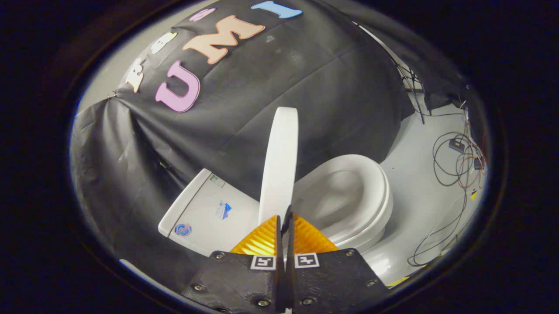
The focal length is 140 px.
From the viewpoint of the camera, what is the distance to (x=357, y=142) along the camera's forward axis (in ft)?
2.253

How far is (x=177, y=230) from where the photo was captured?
9.98 inches

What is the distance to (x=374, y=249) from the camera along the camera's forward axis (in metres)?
0.404

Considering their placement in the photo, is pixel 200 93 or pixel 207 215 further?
pixel 200 93

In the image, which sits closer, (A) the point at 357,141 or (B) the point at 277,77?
(B) the point at 277,77

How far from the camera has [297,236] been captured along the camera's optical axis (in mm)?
99

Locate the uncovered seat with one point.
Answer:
(375, 192)

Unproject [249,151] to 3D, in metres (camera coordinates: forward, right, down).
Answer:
(0.748, -0.180, -0.066)

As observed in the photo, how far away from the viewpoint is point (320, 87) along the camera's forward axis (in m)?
0.550

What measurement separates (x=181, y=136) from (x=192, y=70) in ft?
1.501

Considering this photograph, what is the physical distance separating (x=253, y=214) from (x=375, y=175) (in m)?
0.442

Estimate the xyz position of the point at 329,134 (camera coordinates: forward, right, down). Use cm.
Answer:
(67.1, 22.6, -16.1)

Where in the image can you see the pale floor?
(419,192)

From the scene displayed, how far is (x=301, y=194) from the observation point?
0.508m

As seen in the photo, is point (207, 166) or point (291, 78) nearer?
point (291, 78)

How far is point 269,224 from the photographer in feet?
0.387

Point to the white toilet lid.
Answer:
[279, 165]

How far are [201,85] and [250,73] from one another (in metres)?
0.275

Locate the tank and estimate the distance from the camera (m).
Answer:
(205, 213), 0.362 m

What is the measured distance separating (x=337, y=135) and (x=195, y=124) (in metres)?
0.767

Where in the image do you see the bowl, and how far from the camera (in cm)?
(336, 196), 42.4 cm

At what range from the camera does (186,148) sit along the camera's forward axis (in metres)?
0.714

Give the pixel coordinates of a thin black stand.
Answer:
[415,93]
